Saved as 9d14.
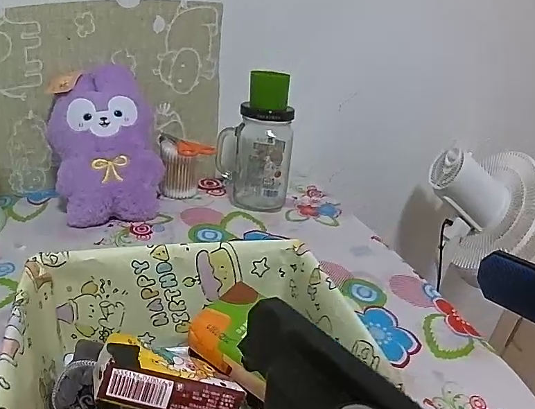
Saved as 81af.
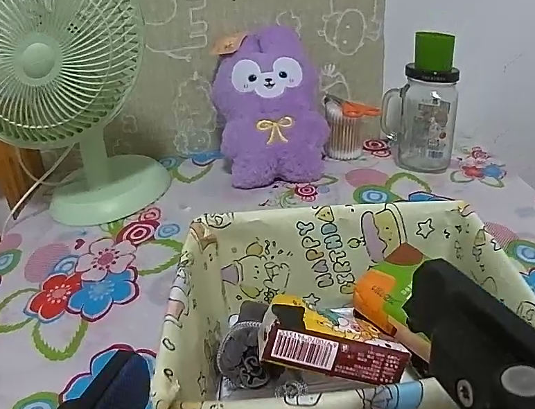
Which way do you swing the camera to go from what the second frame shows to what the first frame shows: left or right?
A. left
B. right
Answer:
B. right
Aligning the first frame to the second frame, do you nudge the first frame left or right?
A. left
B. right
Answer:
B. right
